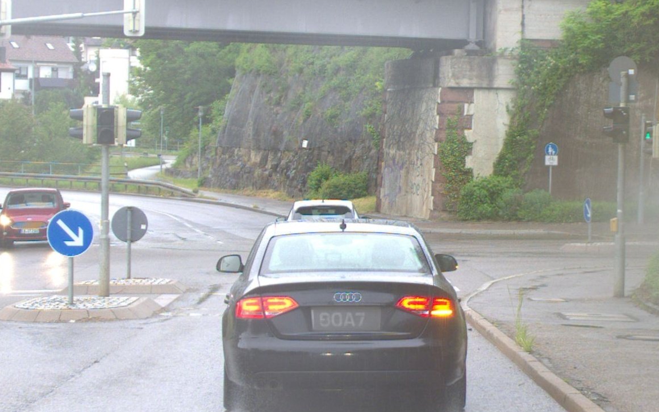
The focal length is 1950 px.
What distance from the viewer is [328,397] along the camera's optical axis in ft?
42.7

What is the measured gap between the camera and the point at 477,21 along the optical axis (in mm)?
65119

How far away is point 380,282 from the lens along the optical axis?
1299 cm

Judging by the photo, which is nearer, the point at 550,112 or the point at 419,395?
the point at 419,395

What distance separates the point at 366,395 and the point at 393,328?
473mm

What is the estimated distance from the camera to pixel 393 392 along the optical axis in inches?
512

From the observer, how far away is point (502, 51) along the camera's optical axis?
65020 mm

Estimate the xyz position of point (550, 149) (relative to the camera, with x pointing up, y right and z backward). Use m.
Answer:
(1.84, 7.23, -63.41)

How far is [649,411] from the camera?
13.9 m

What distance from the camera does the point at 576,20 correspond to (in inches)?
2539

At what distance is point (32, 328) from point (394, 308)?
1227cm

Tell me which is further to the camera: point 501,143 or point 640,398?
point 501,143

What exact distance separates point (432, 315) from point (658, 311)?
13.7 m

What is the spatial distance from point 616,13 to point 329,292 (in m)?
49.8

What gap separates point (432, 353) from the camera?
12980 millimetres

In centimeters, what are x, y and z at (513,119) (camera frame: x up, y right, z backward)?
(286, 610, -6437)

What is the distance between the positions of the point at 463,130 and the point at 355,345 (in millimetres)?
51354

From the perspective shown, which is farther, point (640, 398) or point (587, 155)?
point (587, 155)

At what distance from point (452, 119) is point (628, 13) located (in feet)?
22.7

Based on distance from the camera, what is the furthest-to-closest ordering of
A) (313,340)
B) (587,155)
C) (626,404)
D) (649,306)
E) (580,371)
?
(587,155)
(649,306)
(580,371)
(626,404)
(313,340)

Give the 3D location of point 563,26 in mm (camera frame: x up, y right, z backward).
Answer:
(5890, 7762, -64458)

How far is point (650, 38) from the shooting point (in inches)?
2452

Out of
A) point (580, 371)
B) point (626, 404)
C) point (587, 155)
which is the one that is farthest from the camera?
point (587, 155)
